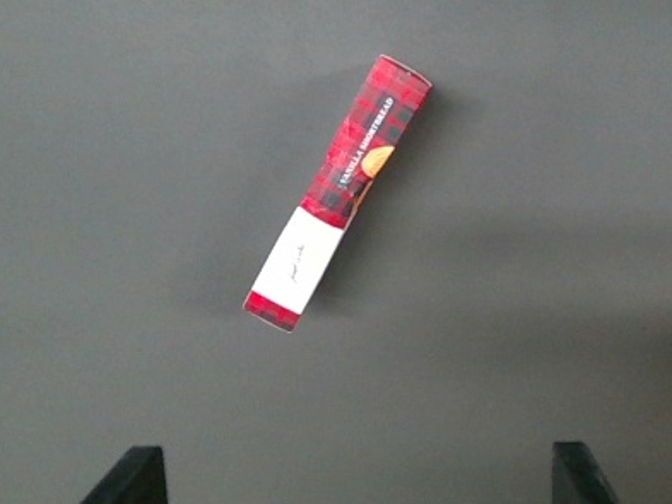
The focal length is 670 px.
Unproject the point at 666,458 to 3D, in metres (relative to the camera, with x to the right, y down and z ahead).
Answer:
(0.313, 0.197, 0.604)

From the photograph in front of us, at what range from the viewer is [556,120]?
0.525 m

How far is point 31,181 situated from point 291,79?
23.6cm

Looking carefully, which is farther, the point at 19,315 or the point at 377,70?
the point at 19,315

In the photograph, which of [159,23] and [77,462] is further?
[77,462]

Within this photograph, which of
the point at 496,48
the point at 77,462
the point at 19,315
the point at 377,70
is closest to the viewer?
the point at 377,70

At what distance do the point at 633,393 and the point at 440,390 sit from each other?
17.8 cm

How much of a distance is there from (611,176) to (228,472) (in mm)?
439

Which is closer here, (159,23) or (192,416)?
(159,23)

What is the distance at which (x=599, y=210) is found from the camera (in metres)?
0.543

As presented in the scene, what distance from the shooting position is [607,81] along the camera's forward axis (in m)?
0.513

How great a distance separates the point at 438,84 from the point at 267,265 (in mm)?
198

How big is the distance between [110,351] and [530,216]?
389 millimetres

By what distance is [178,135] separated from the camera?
21.92 inches

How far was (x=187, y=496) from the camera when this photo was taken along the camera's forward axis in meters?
0.660

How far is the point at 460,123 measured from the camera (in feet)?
1.749

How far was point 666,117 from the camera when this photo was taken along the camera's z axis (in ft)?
1.696

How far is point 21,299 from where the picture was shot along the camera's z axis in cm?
60.7

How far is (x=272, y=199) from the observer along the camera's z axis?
22.22 inches

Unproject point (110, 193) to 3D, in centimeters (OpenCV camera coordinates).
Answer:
(-18.8, -4.9, 57.6)

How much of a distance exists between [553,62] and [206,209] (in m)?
0.311

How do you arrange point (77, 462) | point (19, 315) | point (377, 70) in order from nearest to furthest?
point (377, 70) → point (19, 315) → point (77, 462)

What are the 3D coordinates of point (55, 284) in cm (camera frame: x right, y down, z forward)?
(-24.1, 2.8, 60.1)
